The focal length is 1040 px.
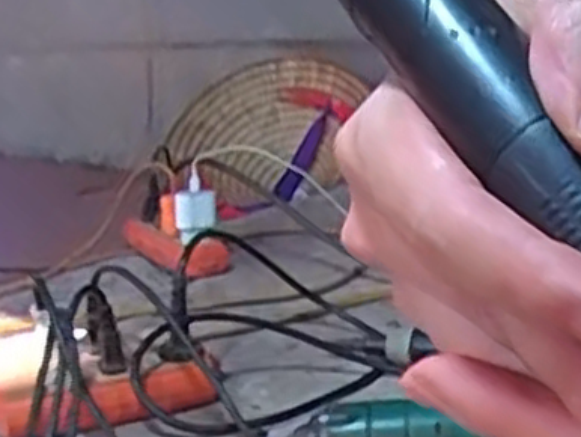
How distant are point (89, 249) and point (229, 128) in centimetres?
76.2

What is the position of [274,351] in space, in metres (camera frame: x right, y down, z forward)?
(-0.014, 0.122, 0.948)

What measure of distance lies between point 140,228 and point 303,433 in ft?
2.095

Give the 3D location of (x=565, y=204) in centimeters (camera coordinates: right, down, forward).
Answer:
(4.9, -0.3, 18.0)

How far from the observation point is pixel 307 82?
6.522 feet

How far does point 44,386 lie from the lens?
0.791 meters

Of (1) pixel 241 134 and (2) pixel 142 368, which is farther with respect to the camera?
(1) pixel 241 134

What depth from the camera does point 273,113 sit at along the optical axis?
6.540 feet

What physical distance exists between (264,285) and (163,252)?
0.496 feet

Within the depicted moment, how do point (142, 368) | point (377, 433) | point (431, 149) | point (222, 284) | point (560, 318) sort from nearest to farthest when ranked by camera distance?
point (560, 318) → point (431, 149) → point (377, 433) → point (142, 368) → point (222, 284)

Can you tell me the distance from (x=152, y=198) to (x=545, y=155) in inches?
43.97

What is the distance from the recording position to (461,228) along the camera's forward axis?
0.183 m

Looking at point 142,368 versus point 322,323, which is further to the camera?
point 322,323

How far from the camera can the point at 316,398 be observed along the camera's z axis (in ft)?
2.753

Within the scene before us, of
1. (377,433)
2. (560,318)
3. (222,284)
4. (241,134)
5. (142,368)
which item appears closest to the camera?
(560,318)

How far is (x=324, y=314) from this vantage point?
40.36 inches

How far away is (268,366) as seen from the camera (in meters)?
0.920

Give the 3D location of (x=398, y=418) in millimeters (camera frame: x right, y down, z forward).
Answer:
(72, 134, 687)

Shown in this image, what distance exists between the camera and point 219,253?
3.790 feet

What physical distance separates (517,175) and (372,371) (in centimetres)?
68.9

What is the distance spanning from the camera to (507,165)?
189 mm

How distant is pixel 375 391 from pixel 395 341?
0.146 ft

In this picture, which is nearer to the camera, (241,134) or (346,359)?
(346,359)
